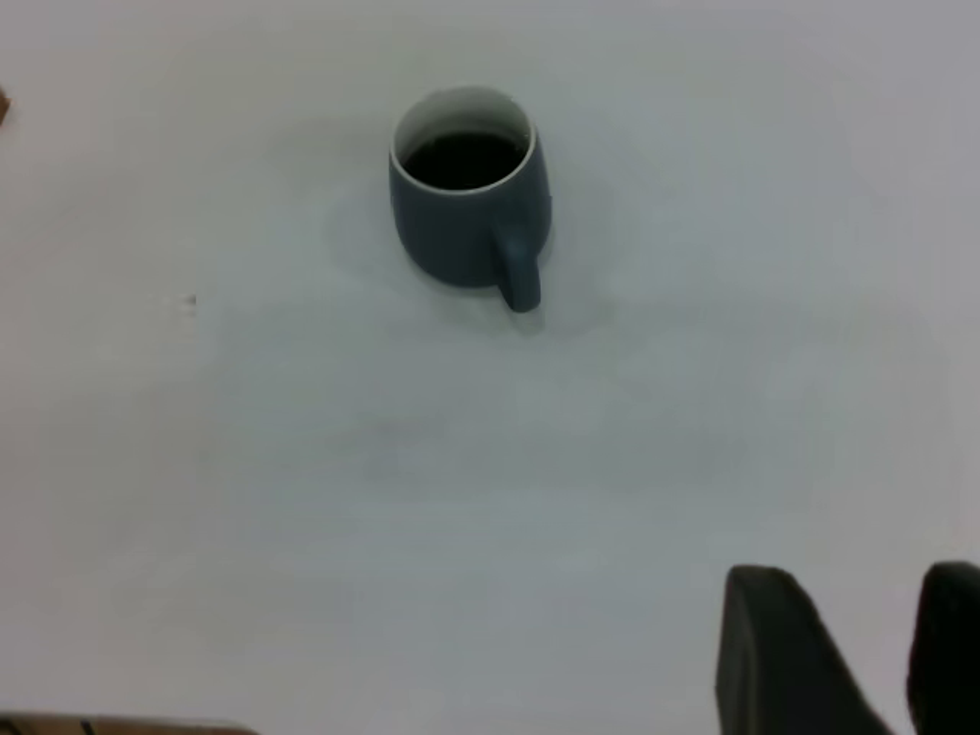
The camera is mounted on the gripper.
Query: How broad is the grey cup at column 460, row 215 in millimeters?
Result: 93 millimeters
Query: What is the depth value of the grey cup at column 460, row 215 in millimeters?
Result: 502 millimeters
